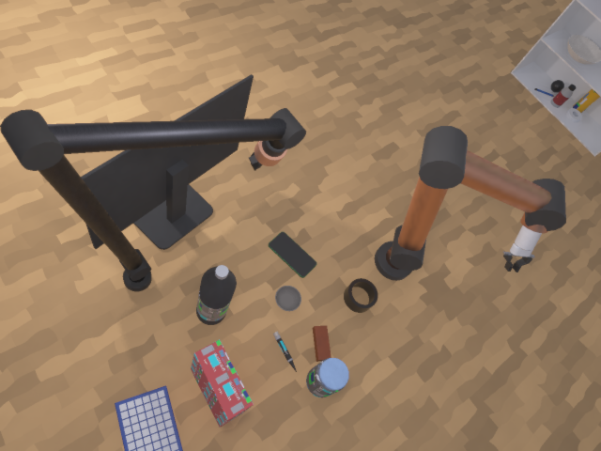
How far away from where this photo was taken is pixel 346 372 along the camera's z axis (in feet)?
4.048

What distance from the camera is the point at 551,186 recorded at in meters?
1.277

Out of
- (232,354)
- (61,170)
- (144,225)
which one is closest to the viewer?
(61,170)

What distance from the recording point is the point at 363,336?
143.5 cm

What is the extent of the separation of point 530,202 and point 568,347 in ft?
2.281

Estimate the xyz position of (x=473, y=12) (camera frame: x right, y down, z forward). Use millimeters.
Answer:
(905, -1111, 2413)

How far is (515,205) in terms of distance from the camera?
1233 mm

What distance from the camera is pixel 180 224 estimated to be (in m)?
1.445

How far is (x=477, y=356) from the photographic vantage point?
150.1 centimetres

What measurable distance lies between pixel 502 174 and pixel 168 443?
107.3 centimetres

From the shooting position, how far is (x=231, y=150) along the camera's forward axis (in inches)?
57.42

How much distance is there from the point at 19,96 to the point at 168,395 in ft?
3.579

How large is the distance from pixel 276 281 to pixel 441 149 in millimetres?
658

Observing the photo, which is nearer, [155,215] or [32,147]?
[32,147]

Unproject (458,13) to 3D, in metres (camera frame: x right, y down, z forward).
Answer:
(0.813, -1.088, 2.375)

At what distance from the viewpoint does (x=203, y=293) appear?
1.149 meters

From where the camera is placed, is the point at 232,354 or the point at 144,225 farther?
the point at 144,225

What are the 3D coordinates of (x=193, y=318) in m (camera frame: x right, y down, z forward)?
(-0.307, 0.269, 1.331)

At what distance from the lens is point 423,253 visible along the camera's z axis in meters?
1.441

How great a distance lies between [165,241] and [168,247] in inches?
0.78

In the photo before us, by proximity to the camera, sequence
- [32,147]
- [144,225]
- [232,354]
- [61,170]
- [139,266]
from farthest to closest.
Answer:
[144,225] → [232,354] → [139,266] → [61,170] → [32,147]

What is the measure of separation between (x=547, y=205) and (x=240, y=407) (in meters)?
0.951

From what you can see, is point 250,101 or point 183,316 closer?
point 183,316
